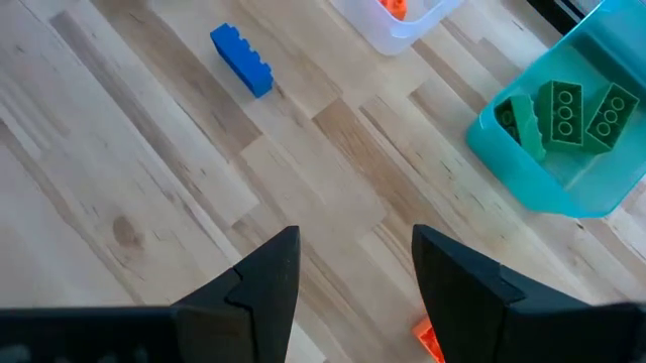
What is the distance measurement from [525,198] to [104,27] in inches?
17.58

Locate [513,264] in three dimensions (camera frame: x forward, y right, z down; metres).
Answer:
(0.311, 0.176, 0.079)

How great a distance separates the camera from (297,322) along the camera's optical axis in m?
0.288

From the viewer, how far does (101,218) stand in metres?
0.291

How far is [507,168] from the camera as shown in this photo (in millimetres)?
298

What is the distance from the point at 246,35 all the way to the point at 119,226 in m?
0.220

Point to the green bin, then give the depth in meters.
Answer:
(565, 131), 0.314 meters

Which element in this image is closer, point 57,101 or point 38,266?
point 38,266

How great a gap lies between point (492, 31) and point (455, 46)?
0.046m

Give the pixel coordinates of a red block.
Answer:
(429, 338)

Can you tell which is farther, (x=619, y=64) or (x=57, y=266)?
(x=619, y=64)

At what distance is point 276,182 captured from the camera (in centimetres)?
30.8

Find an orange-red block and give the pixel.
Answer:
(393, 8)

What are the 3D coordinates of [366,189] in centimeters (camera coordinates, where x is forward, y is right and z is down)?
(31.3, 3.5, 0.6)

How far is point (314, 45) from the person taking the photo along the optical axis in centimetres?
33.4

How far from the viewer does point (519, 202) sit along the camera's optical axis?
0.322 m

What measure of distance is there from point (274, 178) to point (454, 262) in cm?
24.7

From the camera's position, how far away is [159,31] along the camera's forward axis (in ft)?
1.073

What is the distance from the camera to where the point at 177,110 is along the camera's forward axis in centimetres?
31.4
